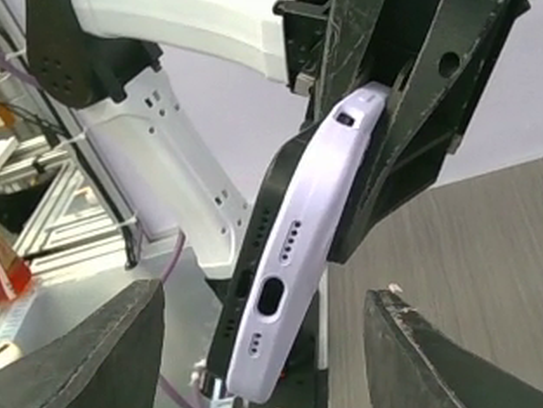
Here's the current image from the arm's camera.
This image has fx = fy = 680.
How far is it from the point at column 314, row 280 over to the point at column 368, row 280 in m? Roughly is fine. Answer: About 0.61 m.
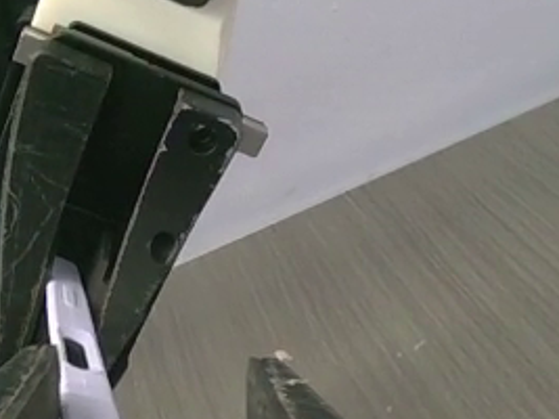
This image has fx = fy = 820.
How far is it from the point at column 227, row 40 over to the point at column 532, row 392 in m? Roughly is fine. Answer: About 0.43 m.
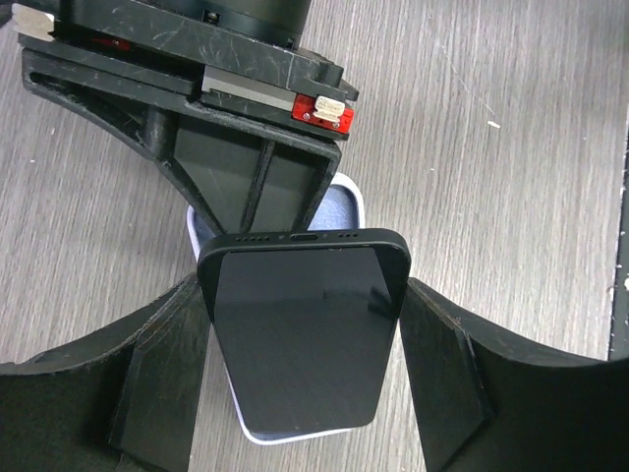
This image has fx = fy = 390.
How far is it from the point at column 453, row 190 over to the point at column 6, row 301 in m? Roughly is fine. Answer: About 0.28 m.
